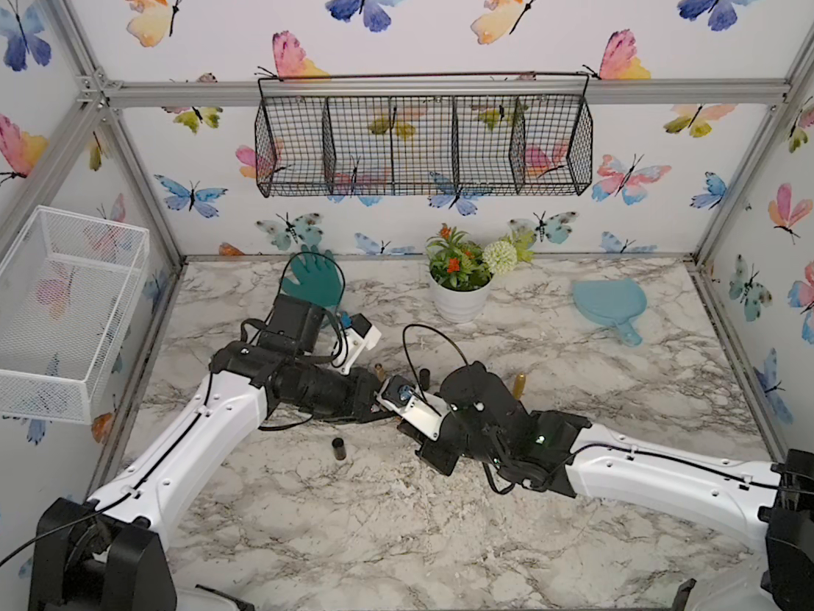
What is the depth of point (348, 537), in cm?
85.7
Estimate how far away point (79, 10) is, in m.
0.868
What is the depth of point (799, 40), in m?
0.901
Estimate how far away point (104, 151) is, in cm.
100.6
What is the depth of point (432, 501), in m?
0.891
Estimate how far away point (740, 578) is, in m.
0.550
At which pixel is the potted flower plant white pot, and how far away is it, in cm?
(462, 271), 100.5 cm
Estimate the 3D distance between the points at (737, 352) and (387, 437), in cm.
73.6
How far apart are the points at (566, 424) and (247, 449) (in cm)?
58.3
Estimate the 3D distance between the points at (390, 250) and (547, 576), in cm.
73.7
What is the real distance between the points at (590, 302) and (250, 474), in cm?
73.3
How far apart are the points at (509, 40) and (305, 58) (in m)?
0.340
